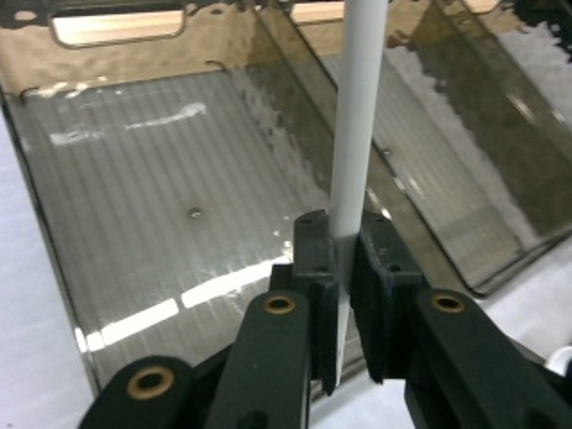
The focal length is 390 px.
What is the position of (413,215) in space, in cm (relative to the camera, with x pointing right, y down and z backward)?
(7.3, 0.1, -21.7)

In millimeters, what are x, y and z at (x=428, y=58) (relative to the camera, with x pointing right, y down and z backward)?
(142, -156, -377)

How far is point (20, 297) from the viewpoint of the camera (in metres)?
0.217

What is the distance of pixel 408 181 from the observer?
12.78 inches

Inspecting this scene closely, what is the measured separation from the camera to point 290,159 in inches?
11.13

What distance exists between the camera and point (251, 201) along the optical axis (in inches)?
10.93

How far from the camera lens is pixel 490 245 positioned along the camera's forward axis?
31.8 centimetres

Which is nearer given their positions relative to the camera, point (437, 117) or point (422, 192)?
point (422, 192)

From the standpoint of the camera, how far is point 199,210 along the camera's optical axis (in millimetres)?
264

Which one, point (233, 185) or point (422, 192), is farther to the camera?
point (422, 192)

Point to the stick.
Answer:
(358,117)

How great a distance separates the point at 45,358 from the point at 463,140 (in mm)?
362

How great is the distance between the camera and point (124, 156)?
0.882 feet

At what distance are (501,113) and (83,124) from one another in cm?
32.7

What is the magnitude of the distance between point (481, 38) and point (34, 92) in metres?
0.356

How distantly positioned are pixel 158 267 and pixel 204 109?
131 mm

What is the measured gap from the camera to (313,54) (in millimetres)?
251

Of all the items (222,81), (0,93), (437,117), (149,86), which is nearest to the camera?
(0,93)
